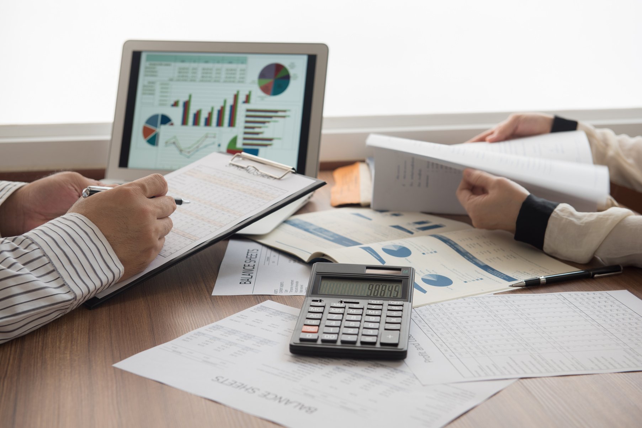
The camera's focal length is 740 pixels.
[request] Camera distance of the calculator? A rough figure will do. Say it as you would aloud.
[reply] sixty-seven centimetres
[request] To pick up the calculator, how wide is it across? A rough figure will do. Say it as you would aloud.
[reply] eleven centimetres
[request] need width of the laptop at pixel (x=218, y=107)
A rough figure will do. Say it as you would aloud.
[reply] twenty-nine centimetres
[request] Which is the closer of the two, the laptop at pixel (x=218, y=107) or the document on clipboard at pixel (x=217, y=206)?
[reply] the document on clipboard
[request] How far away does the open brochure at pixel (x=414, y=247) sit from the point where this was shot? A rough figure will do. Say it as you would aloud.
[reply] eighty-four centimetres
